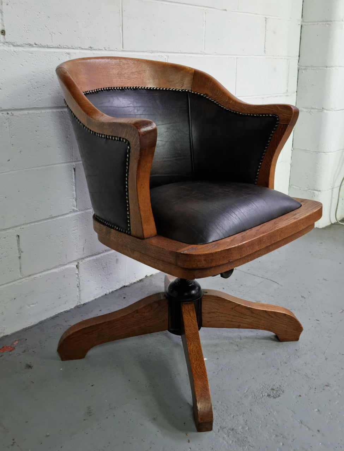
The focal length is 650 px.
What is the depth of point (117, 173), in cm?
152.0
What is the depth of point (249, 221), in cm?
155.7
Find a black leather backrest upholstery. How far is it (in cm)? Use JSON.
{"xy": [177, 146], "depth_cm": 185.2}
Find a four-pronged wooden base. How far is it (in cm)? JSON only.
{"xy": [158, 321], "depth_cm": 176.5}
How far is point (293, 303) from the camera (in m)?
2.025
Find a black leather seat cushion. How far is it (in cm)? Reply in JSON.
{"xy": [214, 209], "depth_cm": 153.4}
